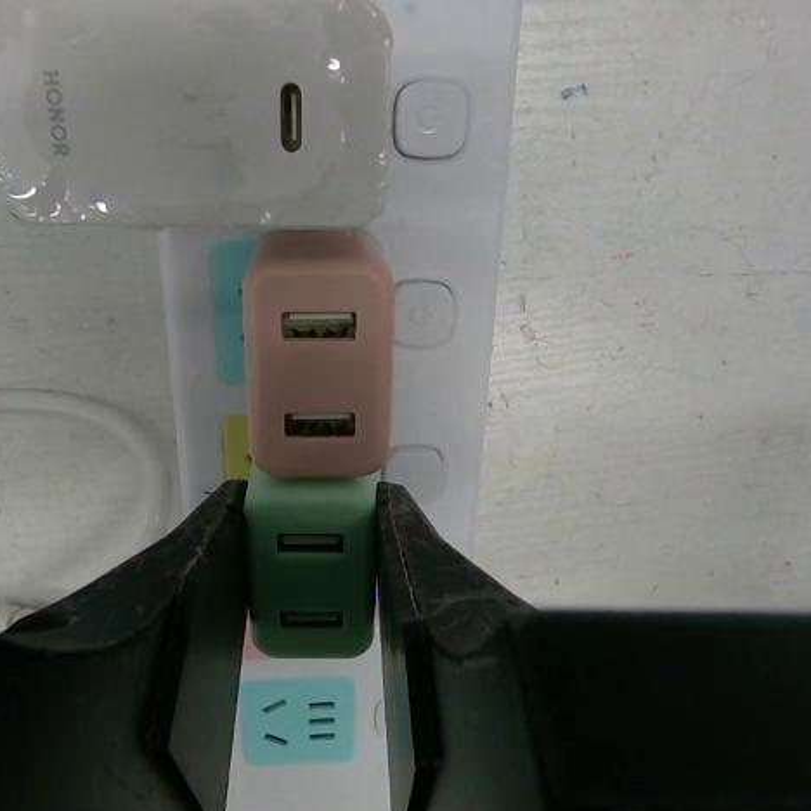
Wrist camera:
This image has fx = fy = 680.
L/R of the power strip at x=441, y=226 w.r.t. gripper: Right.
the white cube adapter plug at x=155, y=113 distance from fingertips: 8.5 cm.
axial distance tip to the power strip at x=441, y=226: 4.9 cm.
